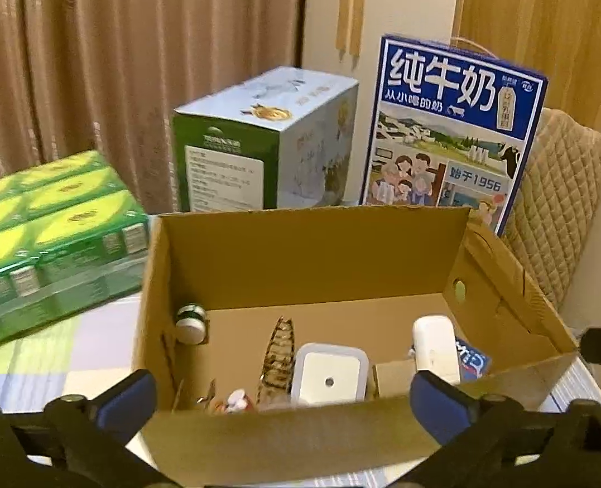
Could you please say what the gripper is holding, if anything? The gripper parts at the bottom edge don't appear to be holding any object.
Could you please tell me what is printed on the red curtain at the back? The curtain at the back is actually brown, and no print is visible on it.
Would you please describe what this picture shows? An open cardboard box holding a few small items sits on a checked cloth, with drink-style cartons and green packs behind and beside it, and dark gripper parts along the bottom edge.
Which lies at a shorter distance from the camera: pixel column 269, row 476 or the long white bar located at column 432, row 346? It looks like pixel column 269, row 476 is nearer.
